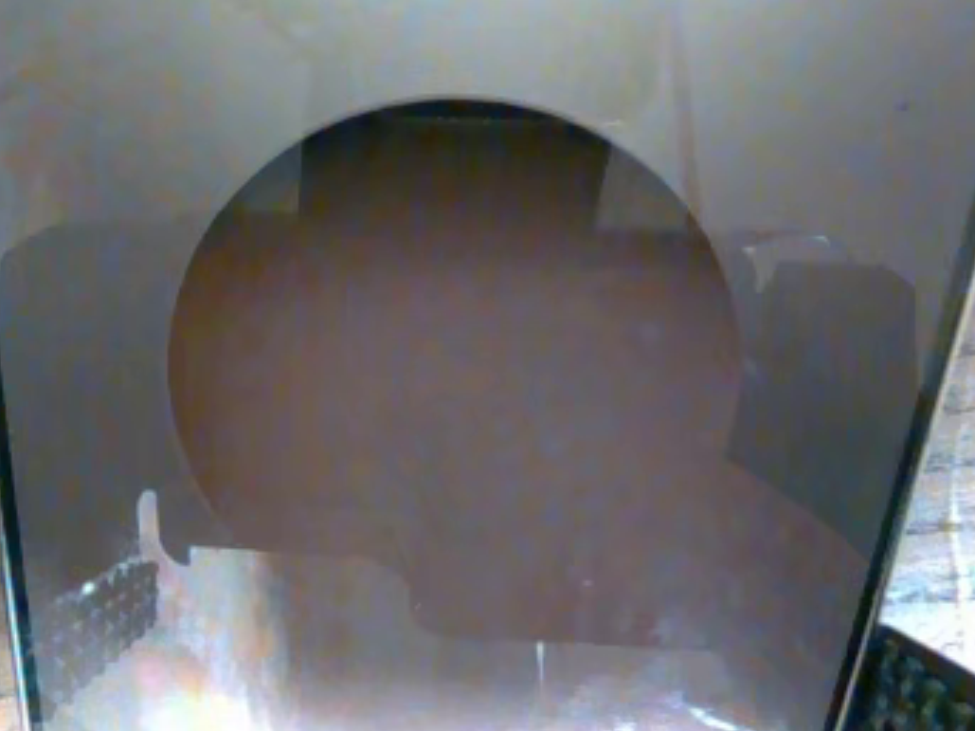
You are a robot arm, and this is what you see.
Q: Using the camera on the wrist, should the hand be nudged up or down to point right at the phone at (484, 137)? Answer in a sentence.
A: Seen from the hand camera, aiming at the phone at (484, 137) calls for a shift up.
Q: What lateral offset separates the phone at (484, 137) from the gripper's fingertips? Answer in a sentence.
A: To line the gripper up with the phone at (484, 137), it needs to move 0.8 centimeters to the right.
Q: From the camera, how far is the phone at (484, 137)? Answer in a sentence.
A: The camera sees the phone at (484, 137) at a depth of 7.6 centimeters.
